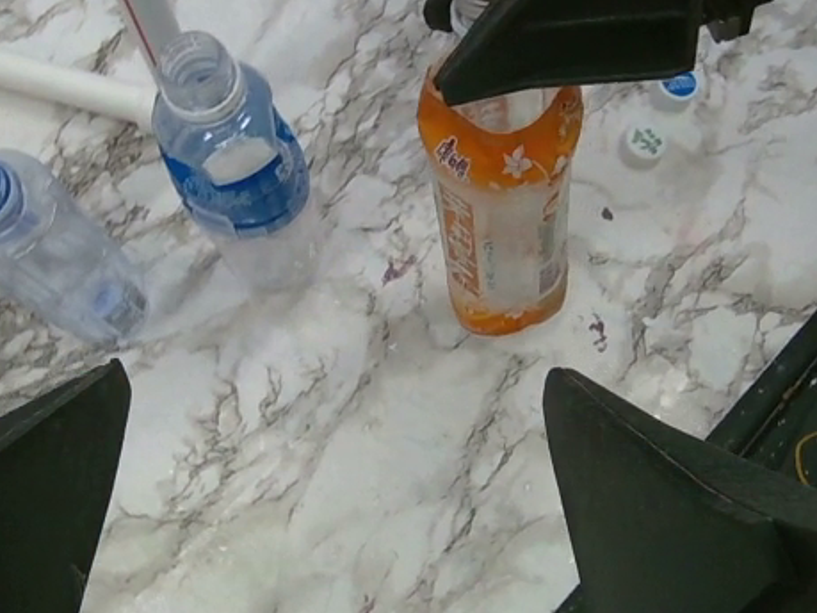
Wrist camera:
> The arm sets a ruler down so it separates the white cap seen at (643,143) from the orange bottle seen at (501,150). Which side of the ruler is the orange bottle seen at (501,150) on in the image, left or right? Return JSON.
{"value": "left"}
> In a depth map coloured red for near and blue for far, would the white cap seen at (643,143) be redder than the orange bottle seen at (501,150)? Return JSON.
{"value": "no"}
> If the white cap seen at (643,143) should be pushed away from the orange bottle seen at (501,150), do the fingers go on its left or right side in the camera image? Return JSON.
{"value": "left"}
